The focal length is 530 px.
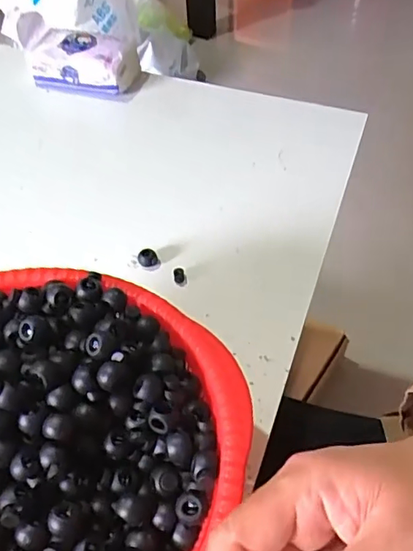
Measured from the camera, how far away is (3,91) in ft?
2.136

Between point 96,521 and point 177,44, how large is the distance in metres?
1.512

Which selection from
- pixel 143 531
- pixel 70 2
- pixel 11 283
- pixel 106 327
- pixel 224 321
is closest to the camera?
pixel 143 531

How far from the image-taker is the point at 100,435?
278mm

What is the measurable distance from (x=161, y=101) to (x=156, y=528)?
495 mm

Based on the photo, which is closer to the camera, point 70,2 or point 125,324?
point 125,324

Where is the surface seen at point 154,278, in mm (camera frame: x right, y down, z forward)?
(-42, 2, 444)

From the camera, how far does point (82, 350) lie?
0.959 ft

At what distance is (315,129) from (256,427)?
1.327 ft

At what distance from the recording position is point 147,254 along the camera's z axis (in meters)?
0.449

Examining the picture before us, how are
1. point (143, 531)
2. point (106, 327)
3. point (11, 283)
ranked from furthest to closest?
point (11, 283) > point (106, 327) > point (143, 531)

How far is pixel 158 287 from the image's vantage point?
442mm

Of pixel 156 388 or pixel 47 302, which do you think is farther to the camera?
pixel 47 302

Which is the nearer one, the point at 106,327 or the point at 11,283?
the point at 106,327

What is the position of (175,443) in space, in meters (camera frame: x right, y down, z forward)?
(-0.016, 0.084, 0.268)

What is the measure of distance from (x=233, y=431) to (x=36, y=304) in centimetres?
13.6

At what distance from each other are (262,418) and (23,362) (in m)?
0.162

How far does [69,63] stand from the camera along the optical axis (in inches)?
23.82

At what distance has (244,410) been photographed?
272mm

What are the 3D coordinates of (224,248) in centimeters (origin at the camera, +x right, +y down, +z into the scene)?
(1.6, -2.3, 45.8)

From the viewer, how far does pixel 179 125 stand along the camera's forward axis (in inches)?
25.35

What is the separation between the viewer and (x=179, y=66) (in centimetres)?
149.1

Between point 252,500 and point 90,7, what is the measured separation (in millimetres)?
1305
